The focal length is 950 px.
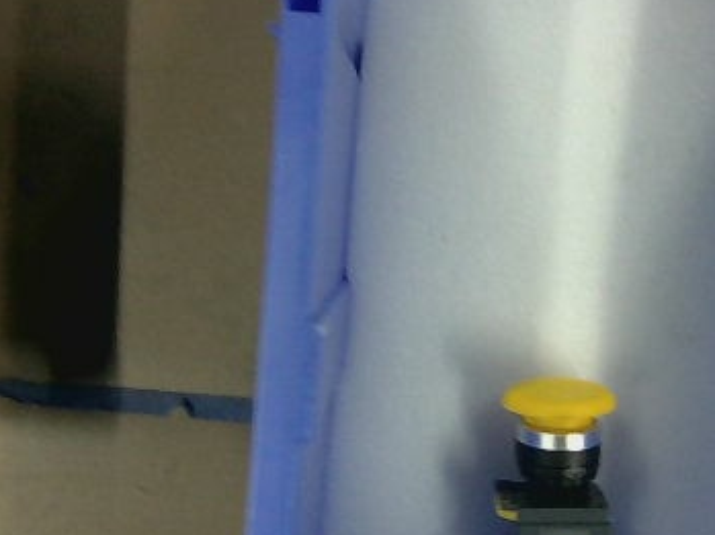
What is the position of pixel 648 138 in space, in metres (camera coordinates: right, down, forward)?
(0.103, -0.046, 0.333)

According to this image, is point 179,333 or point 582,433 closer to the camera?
point 582,433

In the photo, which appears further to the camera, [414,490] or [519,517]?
[414,490]

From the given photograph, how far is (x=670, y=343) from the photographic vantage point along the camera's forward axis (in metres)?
0.337

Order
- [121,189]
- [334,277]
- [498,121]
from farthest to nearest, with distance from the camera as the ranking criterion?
[121,189], [498,121], [334,277]

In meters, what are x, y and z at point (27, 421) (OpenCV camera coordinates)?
(-0.130, 0.061, 0.387)

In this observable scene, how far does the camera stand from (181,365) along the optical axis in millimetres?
381

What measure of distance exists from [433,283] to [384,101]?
0.067 metres

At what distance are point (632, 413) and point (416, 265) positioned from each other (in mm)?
95

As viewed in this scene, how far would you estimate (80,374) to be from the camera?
384mm

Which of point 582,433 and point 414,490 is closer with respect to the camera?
point 582,433

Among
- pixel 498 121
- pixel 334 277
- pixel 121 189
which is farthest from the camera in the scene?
pixel 121 189

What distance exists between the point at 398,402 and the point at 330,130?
0.127 metres

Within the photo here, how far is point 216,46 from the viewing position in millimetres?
370

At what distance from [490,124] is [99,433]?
7.70 inches

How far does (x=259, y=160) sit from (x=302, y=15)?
0.147 metres

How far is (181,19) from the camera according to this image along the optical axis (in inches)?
14.58

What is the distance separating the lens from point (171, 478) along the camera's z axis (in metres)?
0.385

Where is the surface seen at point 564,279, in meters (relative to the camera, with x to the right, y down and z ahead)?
(0.074, 0.004, 0.338)

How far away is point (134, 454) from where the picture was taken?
0.386 m

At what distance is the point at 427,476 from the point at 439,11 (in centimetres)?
16.7

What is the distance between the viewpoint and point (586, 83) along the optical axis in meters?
0.333

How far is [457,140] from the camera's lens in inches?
13.23
